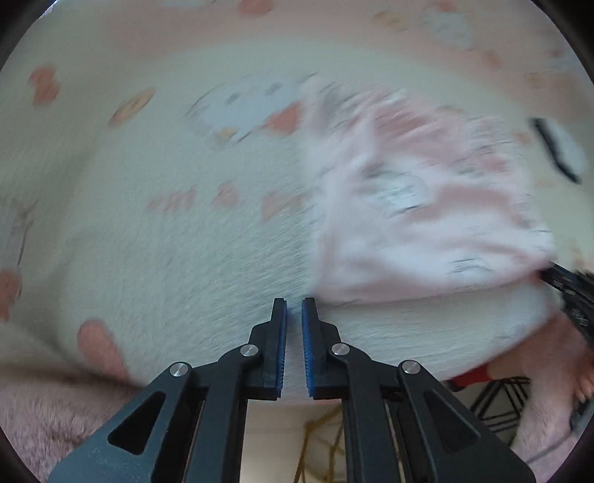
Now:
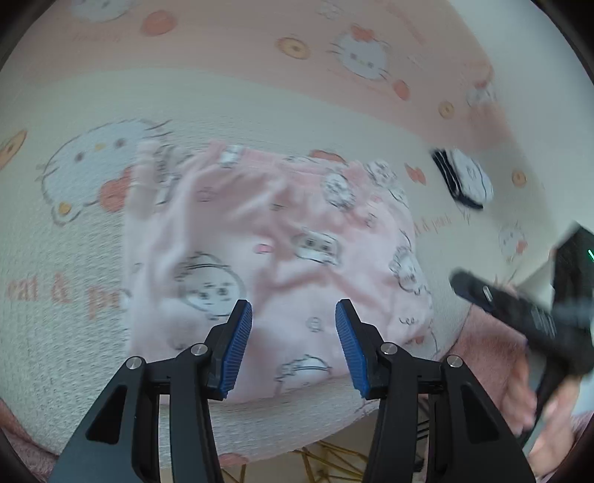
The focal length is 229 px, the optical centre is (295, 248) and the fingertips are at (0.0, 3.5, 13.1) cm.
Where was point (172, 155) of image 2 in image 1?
[339, 92]
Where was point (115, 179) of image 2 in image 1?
[281, 108]
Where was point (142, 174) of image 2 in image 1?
[316, 104]
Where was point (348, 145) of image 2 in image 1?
[466, 104]
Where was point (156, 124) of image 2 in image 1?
[306, 73]
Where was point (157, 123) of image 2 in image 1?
[307, 73]
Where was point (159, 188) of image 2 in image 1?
[333, 115]
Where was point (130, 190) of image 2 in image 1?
[305, 116]
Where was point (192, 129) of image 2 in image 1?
[341, 77]
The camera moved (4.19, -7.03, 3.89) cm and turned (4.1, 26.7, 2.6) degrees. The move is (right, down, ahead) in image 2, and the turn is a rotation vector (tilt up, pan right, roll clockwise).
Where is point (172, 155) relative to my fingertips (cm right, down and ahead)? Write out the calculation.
Same point in image 1: (339, 92)
Lens distortion: too large to triangulate
Depth ≈ 17.1 cm
Right of the camera ≈ -11.0 cm
Down from the camera ≈ -8.3 cm
From the fingertips = (right, down, depth) - fingertips = (-11.0, -8.3, 17.1) - (0.0, 3.5, 13.1) = (-11.0, -11.8, 4.0) cm
Is that point where the fingertips would close? no
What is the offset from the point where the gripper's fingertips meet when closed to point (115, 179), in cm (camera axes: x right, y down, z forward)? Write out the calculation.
Same point in image 1: (281, 108)
Lens distortion: too large to triangulate
Depth ≈ 14.6 cm
Right of the camera ≈ -15.7 cm
Down from the camera ≈ -6.0 cm
From the fingertips = (right, down, depth) - fingertips = (-15.7, -6.0, 14.6) - (0.0, 3.5, 13.1) = (-15.7, -9.5, 1.5) cm
Is that point where the fingertips would close? no
